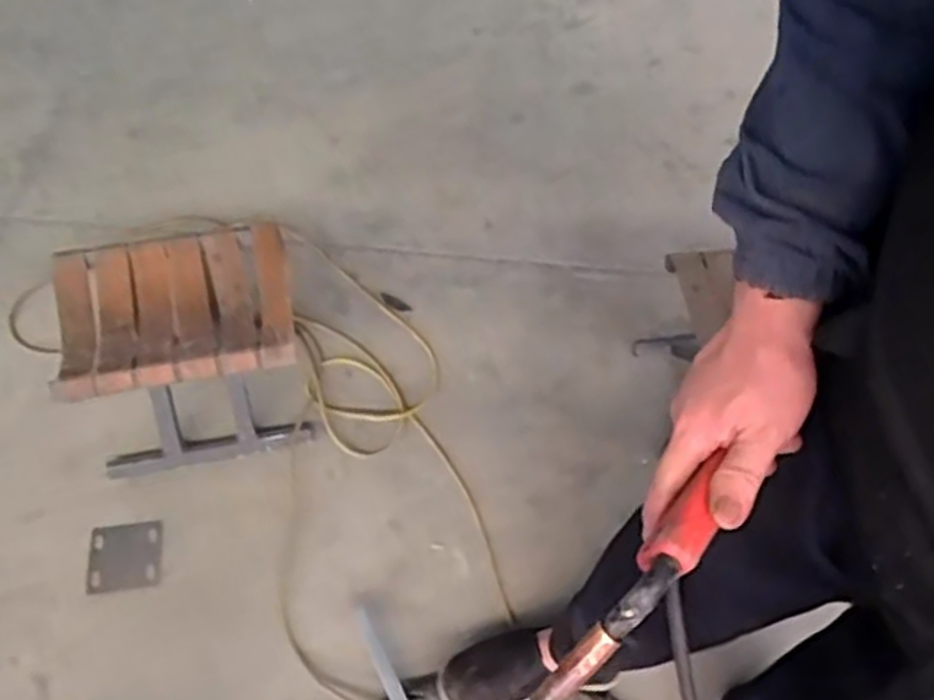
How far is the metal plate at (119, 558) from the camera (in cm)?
126.6
